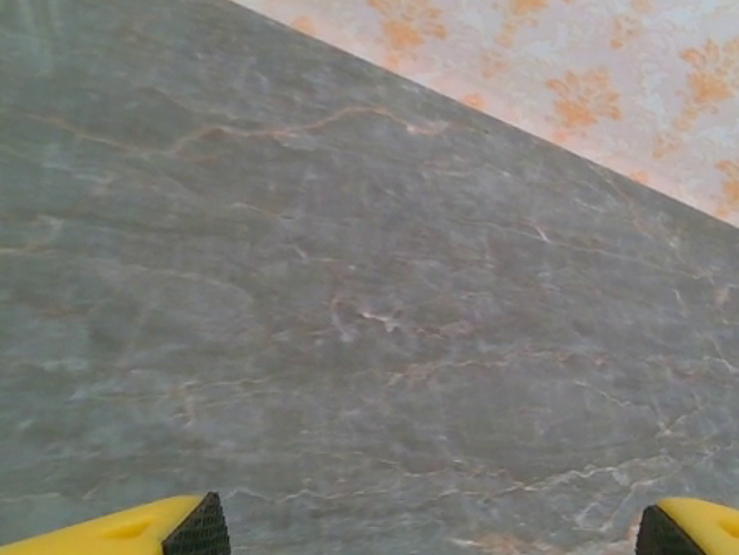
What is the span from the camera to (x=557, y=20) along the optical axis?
437 mm

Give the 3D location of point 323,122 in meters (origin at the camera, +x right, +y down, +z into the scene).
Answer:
(-0.030, -0.102, 0.436)

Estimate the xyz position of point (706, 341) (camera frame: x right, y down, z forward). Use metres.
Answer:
(0.219, 0.042, 0.405)

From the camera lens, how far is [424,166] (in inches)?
17.13

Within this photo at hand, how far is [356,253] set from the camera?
14.78 inches

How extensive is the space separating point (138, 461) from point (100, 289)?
0.291 ft

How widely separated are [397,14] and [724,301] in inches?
12.15

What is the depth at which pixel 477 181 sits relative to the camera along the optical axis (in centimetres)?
44.1

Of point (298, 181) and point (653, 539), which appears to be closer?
point (653, 539)

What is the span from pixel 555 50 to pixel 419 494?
1.050 feet

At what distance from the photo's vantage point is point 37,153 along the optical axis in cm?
36.2

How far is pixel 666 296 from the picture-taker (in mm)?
421

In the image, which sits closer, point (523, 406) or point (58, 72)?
point (523, 406)

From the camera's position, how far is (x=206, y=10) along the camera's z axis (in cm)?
47.6

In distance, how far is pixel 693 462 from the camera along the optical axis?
0.34 meters

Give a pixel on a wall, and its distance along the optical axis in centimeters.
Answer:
(701,39), 41.3 centimeters

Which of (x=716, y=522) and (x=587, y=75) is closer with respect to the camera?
(x=716, y=522)

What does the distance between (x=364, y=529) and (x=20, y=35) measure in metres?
0.35
